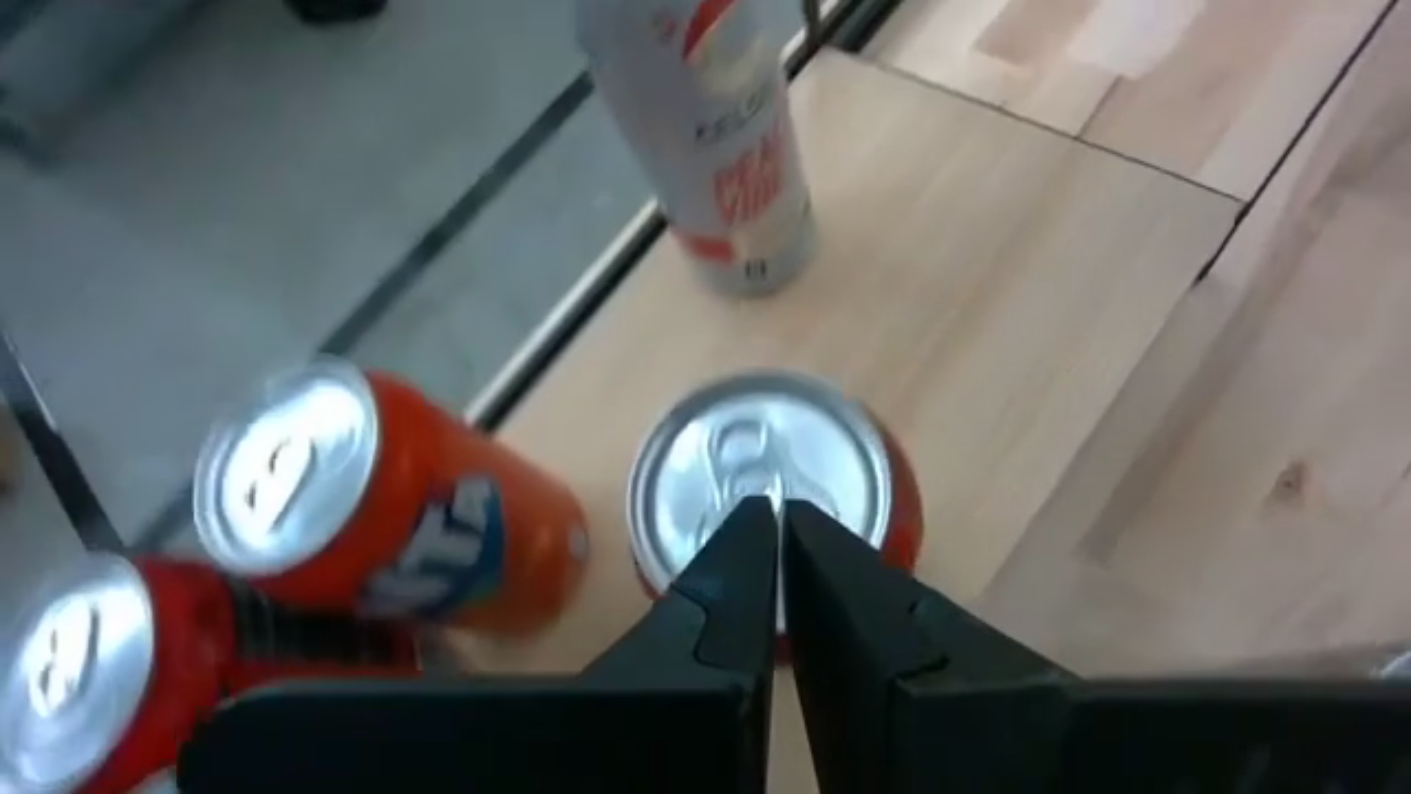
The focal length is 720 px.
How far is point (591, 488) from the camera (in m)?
0.288
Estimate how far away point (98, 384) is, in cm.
170.2
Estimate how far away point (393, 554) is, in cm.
17.8
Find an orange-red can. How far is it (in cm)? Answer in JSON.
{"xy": [375, 514], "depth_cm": 17.2}
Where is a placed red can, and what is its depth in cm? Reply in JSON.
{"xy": [148, 638], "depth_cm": 16.7}
